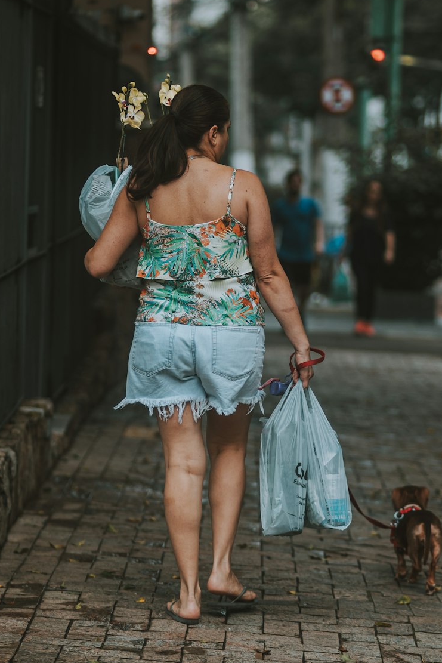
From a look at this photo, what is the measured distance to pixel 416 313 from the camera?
31576 mm

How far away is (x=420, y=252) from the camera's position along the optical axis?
31.9 metres

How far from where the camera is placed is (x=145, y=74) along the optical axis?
23713 millimetres

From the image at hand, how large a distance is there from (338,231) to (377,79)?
27898mm

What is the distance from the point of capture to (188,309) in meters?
8.05

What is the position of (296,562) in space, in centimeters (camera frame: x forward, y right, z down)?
(999, 34, 104)

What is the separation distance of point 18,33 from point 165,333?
3414 millimetres

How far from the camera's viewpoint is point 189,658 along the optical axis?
759cm

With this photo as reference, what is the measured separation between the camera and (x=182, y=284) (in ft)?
26.4

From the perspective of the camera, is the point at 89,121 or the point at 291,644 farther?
the point at 89,121

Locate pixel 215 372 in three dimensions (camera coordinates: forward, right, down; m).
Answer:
(8.03, -0.02, 0.15)

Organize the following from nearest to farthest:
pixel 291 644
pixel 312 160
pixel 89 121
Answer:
pixel 291 644
pixel 89 121
pixel 312 160

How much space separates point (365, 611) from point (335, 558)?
138 centimetres

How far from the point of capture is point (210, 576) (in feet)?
27.7

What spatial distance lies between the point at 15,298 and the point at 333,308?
2388 cm

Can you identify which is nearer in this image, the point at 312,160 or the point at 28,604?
the point at 28,604

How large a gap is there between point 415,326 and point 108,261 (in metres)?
22.8

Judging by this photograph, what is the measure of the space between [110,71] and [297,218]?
198 inches

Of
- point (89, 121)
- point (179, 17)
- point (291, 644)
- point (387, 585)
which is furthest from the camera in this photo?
point (179, 17)

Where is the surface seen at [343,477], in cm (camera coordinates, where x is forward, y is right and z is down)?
(838, 46, 55)

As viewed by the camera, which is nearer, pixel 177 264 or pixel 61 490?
pixel 177 264

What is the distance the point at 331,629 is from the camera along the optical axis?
27.4 ft

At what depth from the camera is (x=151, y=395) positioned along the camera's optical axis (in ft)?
26.8
